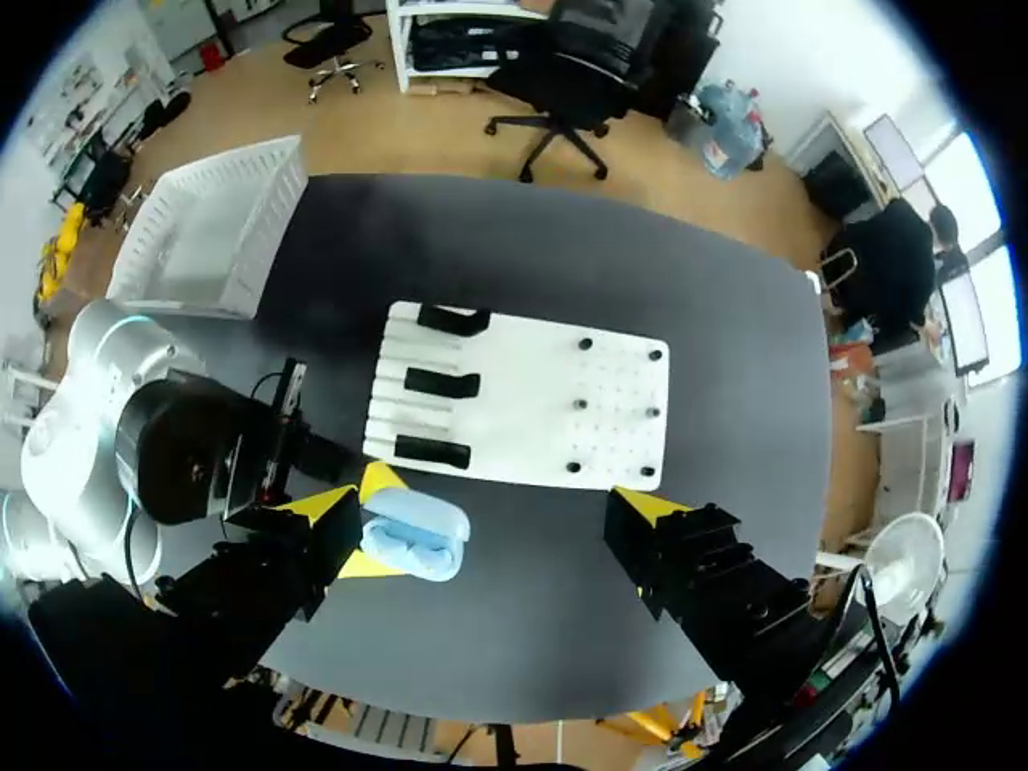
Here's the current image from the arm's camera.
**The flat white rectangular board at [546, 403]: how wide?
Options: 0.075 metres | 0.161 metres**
0.161 metres

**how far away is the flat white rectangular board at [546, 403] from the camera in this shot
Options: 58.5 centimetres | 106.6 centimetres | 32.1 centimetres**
32.1 centimetres

